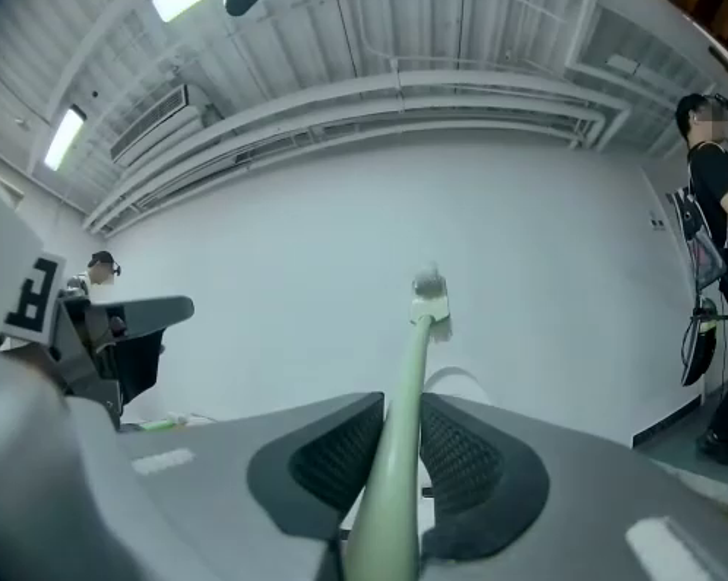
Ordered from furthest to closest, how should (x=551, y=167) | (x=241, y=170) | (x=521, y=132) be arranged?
1. (x=241, y=170)
2. (x=521, y=132)
3. (x=551, y=167)

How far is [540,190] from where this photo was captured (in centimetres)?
104.8

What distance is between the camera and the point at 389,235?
3.963 feet

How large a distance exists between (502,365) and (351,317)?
778mm

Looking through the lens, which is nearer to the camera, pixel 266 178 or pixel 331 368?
pixel 331 368

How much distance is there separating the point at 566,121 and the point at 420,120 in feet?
3.86

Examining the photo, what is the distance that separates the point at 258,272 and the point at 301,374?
2.269 ft

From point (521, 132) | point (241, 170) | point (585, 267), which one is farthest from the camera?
point (241, 170)

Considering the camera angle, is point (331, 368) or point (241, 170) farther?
point (241, 170)

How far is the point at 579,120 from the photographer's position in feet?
2.87

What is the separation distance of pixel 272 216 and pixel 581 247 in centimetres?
199.7

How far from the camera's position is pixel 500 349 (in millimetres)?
896

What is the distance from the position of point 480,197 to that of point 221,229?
6.112 ft

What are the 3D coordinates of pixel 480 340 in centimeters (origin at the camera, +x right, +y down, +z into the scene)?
(54.2, 24.5, 93.4)

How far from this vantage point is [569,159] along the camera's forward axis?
3.429ft

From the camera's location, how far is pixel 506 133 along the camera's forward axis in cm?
122.9

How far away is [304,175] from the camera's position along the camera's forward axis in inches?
59.94

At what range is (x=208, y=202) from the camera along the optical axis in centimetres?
177.0

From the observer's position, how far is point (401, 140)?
1409mm

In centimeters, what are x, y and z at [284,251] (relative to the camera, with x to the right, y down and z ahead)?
(-50.0, -23.8, 136.0)

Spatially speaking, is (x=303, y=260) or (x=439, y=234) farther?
(x=303, y=260)

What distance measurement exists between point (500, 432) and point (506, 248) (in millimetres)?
1226

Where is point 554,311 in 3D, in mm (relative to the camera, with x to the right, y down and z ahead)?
(957, 116, 861)
